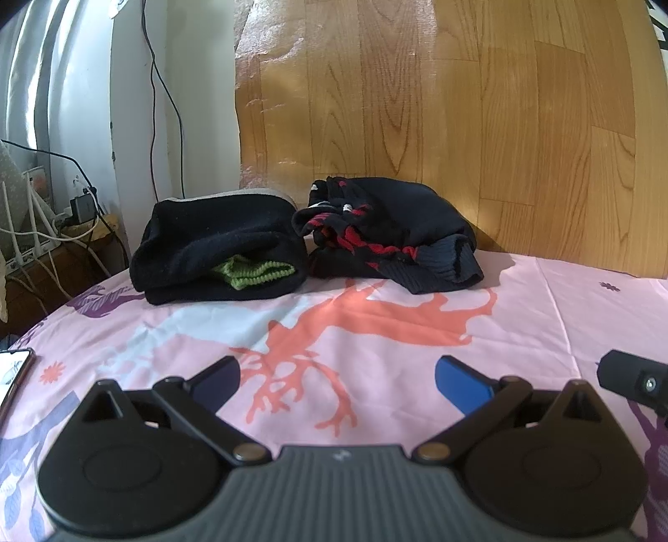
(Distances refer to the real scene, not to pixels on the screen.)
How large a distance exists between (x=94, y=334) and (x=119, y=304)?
60mm

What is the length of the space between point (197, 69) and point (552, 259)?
0.83m

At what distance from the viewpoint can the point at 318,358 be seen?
20.9cm

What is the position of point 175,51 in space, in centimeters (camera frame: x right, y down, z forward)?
(-43.6, -61.1, 53.8)

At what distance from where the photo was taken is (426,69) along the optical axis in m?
0.36

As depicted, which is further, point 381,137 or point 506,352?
point 381,137

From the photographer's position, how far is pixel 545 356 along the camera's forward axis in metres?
0.20

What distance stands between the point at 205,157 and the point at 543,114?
0.69 meters

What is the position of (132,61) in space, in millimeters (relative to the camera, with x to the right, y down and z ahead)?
(-519, -553, 468)

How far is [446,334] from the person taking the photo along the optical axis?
9.08 inches

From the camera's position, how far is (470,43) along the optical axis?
12.60 inches

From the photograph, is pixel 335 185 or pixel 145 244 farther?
pixel 335 185

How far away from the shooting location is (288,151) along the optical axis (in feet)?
1.60

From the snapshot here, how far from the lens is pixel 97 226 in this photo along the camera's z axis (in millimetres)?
435

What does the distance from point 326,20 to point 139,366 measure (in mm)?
535

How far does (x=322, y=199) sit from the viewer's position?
0.41 meters

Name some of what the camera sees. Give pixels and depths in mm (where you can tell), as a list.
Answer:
- phone (12, 371)
- power strip (31, 254)
- pink sheet (375, 346): 221 mm
- wood-grain board (438, 104): 383 mm
- green knit cuff (243, 274): 279 mm

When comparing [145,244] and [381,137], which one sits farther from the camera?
[381,137]
